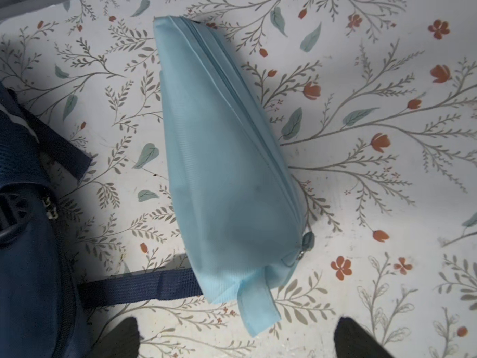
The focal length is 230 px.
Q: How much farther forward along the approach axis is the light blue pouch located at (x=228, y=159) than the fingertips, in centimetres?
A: Roughly 8.4 centimetres.
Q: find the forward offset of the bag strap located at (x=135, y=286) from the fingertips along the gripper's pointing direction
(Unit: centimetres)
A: Roughly 10.1 centimetres.
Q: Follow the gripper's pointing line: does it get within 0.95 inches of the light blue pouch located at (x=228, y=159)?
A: No.
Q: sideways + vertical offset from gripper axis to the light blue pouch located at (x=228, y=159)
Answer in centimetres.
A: 0.5 centimetres left, then 4.1 centimetres up.
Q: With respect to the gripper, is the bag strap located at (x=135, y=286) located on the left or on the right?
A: Left.
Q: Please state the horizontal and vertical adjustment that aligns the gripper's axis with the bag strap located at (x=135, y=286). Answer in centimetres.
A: 9.7 centimetres left, then 8.2 centimetres down.
